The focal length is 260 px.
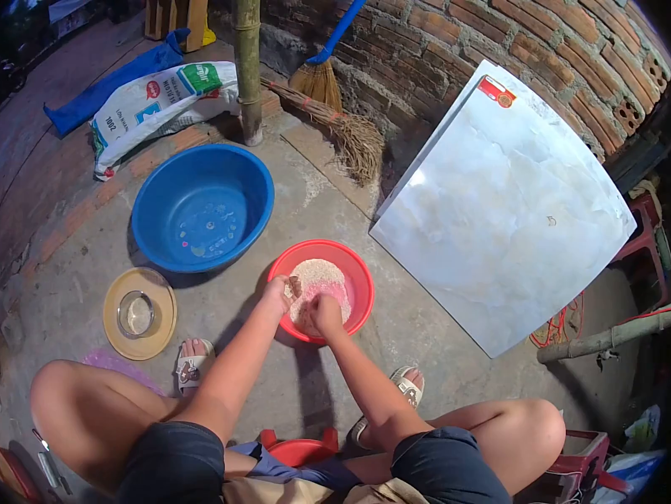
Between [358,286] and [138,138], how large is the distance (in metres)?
0.899

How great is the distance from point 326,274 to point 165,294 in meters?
0.471

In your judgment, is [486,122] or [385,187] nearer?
[486,122]

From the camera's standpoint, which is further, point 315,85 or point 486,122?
point 315,85

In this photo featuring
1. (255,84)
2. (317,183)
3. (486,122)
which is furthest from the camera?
(317,183)

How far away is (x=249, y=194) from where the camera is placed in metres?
0.772

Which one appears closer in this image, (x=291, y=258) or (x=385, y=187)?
(x=291, y=258)

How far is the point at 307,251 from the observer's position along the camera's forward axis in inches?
26.17

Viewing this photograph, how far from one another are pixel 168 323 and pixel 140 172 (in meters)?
0.527

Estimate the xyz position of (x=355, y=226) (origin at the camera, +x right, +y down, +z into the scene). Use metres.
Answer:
(0.062, -0.079, 0.802)

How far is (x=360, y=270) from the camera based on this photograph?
2.218 feet

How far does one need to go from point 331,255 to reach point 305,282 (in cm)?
10.2

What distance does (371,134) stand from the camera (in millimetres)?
848

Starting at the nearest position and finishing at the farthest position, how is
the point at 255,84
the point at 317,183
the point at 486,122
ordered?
1. the point at 486,122
2. the point at 255,84
3. the point at 317,183

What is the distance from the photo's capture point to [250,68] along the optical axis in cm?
53.8

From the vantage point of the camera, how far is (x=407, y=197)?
0.697 metres

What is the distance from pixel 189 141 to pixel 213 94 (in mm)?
200

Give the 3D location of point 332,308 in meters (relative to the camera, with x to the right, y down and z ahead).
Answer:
(-0.006, 0.120, 0.549)

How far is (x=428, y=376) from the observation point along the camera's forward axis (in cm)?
64.5

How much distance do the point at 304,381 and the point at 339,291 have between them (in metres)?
0.266

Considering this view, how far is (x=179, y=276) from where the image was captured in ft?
2.071

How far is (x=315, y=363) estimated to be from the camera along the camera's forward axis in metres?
0.626

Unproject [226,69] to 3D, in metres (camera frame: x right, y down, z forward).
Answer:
(-0.423, -0.728, 0.771)
